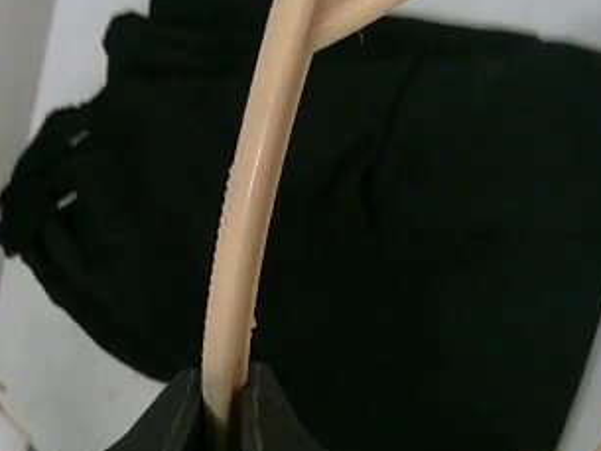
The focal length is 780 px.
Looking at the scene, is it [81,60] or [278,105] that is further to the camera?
[81,60]

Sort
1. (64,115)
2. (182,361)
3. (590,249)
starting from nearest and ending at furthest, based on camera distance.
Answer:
(590,249) → (182,361) → (64,115)

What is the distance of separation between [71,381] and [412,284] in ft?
1.244

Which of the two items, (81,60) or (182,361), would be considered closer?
(182,361)

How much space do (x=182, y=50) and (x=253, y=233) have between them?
0.478 m

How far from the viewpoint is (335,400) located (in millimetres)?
395

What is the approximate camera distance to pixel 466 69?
1.196ft

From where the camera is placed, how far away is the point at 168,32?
582 mm

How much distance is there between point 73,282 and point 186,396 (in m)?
0.485

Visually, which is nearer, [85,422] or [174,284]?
[174,284]

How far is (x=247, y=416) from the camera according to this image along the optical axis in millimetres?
117

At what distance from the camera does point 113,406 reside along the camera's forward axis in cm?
59.4

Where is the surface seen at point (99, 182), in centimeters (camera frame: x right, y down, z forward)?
(-14.9, -3.2, 57.2)

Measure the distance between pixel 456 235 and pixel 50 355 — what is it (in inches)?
17.57

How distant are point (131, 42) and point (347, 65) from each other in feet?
0.857

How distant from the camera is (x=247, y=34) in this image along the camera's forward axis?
1.698 feet

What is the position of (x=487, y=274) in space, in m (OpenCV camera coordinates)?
(0.082, 0.022, 0.349)

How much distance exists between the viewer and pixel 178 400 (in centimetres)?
12.0

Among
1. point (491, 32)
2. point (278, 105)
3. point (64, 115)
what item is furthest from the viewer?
point (64, 115)

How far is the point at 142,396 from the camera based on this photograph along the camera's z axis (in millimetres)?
568

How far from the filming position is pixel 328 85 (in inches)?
16.13

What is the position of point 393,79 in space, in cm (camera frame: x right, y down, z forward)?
(4.4, -7.0, 38.8)

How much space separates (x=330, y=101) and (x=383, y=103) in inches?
1.23
